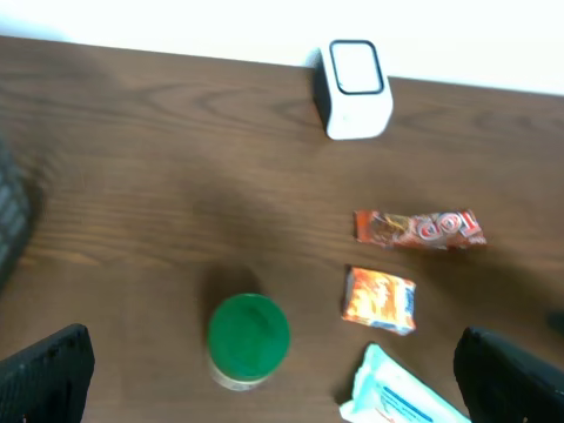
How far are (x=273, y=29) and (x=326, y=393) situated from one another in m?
0.48

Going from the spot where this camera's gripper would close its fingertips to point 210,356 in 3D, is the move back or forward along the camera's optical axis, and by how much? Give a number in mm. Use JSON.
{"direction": "forward", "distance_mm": 199}

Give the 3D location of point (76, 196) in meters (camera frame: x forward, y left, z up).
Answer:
(0.419, 0.230, 0.016)

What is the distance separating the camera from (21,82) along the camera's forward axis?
48.6cm

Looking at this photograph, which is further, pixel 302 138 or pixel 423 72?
pixel 423 72

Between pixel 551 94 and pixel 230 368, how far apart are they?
2.457 ft

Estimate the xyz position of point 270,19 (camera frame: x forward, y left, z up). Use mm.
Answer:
(541, 16, 273)

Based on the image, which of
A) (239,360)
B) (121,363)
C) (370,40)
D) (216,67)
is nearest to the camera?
(239,360)

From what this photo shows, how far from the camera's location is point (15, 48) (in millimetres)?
516

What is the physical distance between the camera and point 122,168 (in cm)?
44.8

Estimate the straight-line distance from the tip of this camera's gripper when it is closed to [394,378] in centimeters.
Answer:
31.4

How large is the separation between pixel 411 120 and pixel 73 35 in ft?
1.69

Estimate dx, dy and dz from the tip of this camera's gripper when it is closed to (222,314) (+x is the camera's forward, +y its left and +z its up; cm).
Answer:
(20.8, 4.4, -4.8)

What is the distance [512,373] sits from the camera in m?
0.07

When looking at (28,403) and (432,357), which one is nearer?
(28,403)

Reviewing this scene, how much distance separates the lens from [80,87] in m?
0.50

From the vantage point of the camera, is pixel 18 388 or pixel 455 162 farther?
pixel 455 162

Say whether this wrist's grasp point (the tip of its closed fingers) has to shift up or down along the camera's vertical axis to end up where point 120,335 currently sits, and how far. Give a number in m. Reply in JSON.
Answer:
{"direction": "down", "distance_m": 0.083}

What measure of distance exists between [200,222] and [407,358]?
0.27 meters

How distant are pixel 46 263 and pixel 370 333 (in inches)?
13.36

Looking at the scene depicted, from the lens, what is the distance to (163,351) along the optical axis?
355mm

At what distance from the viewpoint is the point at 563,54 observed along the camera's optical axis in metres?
0.63

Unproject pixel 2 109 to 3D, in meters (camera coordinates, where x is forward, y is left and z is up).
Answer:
(0.459, 0.346, 0.126)

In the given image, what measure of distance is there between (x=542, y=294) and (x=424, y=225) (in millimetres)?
168

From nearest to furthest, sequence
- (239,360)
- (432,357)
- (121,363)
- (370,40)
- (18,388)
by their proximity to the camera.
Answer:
(18,388), (239,360), (121,363), (432,357), (370,40)

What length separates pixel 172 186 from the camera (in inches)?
17.67

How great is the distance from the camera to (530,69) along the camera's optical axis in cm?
65.0
